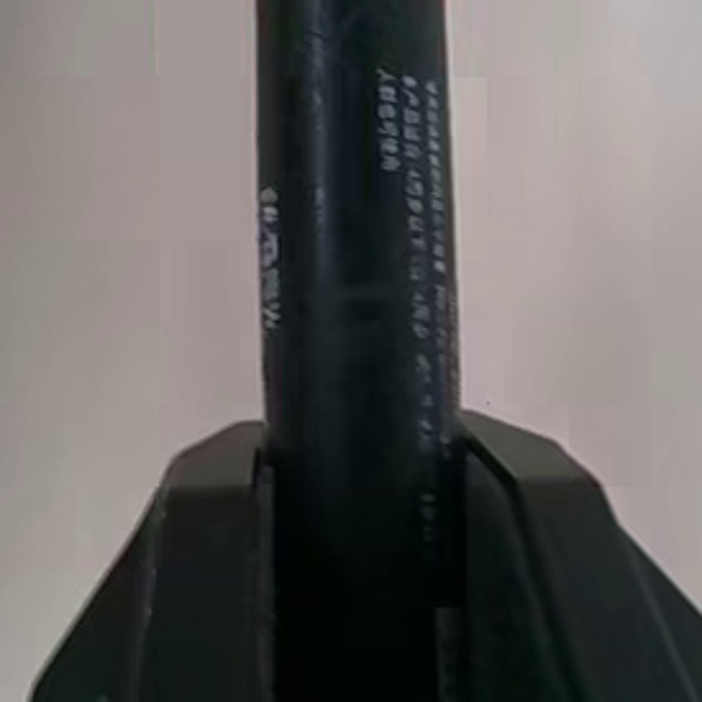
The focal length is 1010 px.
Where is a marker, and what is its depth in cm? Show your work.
Location: (359, 318)
Edge pixels: (266, 367), (458, 358)
Span in pixels = sqrt((458 - 266)**2 + (367 - 358)**2) = 192 px
Actual span ~ 1.6 cm
Distance = focal length * actual span / span in pixels = 1010 * 1.6 / 192 = 8.4 cm
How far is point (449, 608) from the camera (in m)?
0.081
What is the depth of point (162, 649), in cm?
6.2
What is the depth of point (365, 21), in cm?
8.4
